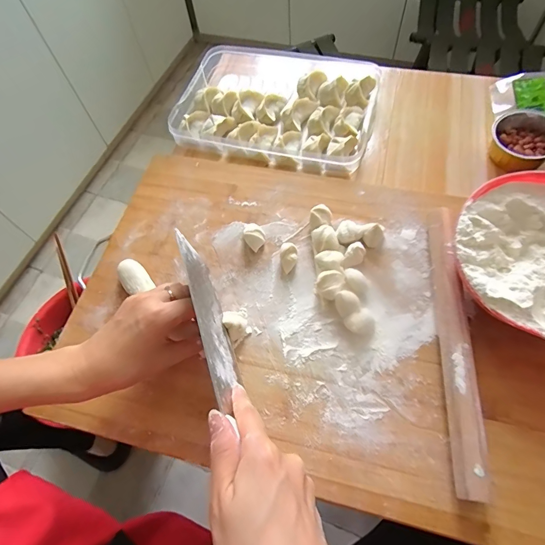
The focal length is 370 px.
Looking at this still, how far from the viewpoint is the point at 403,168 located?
48.2 centimetres

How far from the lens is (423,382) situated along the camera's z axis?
341 mm

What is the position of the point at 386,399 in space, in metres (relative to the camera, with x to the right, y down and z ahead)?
(0.105, 0.117, 0.336)

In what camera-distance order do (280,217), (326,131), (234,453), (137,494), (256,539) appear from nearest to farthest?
(256,539)
(234,453)
(280,217)
(326,131)
(137,494)

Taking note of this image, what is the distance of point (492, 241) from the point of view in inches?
13.67

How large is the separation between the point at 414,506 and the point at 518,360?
0.16 meters

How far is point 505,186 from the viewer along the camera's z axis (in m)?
0.36

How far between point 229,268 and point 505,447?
30.7cm

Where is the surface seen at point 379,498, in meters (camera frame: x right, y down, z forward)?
(0.089, 0.187, 0.302)

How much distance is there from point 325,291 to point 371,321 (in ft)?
0.18

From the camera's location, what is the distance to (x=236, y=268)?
0.41 meters

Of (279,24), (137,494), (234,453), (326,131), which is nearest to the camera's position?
(234,453)

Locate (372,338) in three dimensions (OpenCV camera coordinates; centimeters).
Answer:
(9.9, 6.5, 36.0)

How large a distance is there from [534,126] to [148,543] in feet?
2.42

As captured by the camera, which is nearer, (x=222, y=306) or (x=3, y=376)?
(x=3, y=376)

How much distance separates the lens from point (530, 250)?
0.36 meters

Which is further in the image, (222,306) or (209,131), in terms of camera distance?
(209,131)

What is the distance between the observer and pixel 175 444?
13.09 inches

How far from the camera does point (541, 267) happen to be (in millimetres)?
338

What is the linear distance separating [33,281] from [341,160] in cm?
101.6

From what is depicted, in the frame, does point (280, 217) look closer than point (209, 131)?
Yes

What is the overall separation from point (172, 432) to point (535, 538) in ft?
1.00

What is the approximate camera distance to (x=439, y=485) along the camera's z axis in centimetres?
30.2
